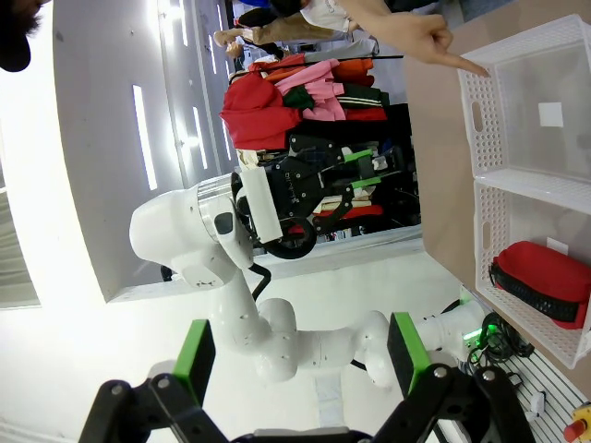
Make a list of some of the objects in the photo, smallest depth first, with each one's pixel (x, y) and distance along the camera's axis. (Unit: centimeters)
red fabric pouch: [557, 285], 33.4 cm
white plastic basket: [528, 124], 42.2 cm
white plastic basket: [503, 219], 53.2 cm
dark green garment: [297, 98], 163.4 cm
red garment: [254, 113], 165.2 cm
pink garment: [318, 78], 165.8 cm
dark green garment: [355, 96], 168.5 cm
red garment: [376, 113], 172.5 cm
red garment: [353, 71], 174.3 cm
orange garment: [355, 70], 174.3 cm

